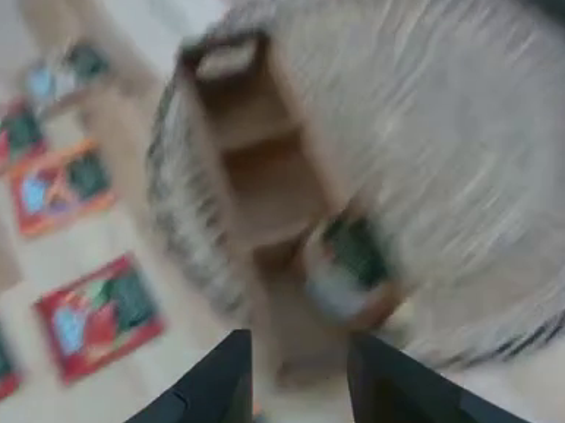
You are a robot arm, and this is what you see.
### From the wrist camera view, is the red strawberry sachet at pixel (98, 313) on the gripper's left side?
yes

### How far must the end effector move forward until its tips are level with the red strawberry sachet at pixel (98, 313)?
19.9 centimeters or so.

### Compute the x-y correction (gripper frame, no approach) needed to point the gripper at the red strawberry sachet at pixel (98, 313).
It's 11.9 centimeters to the left and 9.1 centimeters down.

